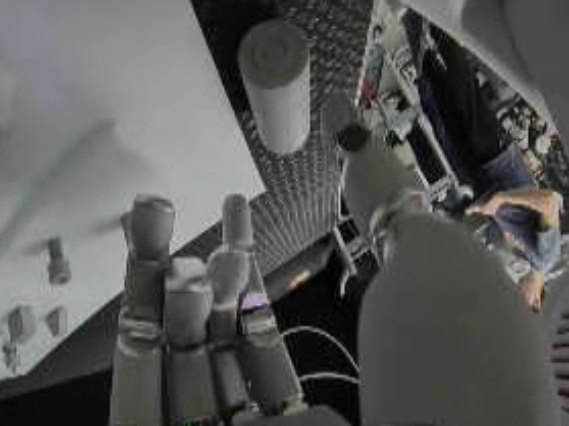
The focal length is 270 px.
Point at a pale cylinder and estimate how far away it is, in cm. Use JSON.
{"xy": [276, 78], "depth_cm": 10.9}
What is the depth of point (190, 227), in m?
0.23
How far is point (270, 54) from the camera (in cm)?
10.9
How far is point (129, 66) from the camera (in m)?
0.08
